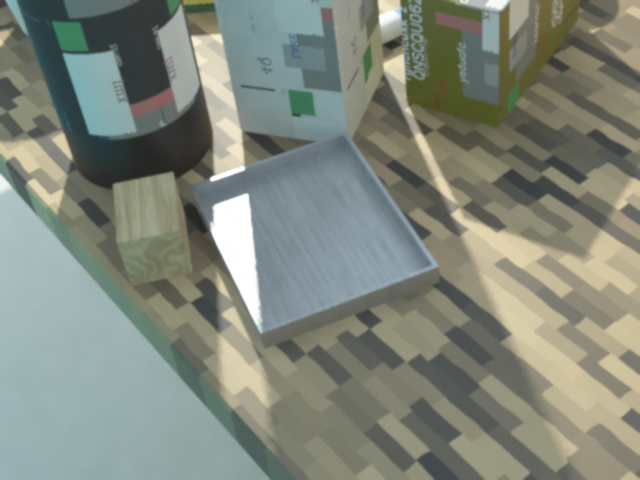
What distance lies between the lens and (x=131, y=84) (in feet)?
1.962

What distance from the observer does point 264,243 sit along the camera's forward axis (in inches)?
23.74

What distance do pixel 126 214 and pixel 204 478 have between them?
796mm

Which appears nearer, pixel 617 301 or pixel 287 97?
pixel 617 301

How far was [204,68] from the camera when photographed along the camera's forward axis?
0.729m

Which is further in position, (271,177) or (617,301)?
(271,177)

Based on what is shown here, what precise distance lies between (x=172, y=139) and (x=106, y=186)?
5.2cm

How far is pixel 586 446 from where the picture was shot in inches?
19.44

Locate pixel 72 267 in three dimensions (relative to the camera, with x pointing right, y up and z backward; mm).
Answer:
(-362, -40, -1603)

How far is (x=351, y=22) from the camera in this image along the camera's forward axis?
623 mm

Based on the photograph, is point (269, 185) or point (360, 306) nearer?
point (360, 306)

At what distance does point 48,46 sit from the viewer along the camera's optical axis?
1.921 feet

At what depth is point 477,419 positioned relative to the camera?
20.09 inches

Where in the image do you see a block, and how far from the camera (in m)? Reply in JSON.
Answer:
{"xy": [151, 229], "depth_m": 0.577}

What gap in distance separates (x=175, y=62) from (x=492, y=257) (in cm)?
20.5

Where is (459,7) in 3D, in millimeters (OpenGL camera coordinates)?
(77, 129, -608)

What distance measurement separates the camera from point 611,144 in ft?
2.077
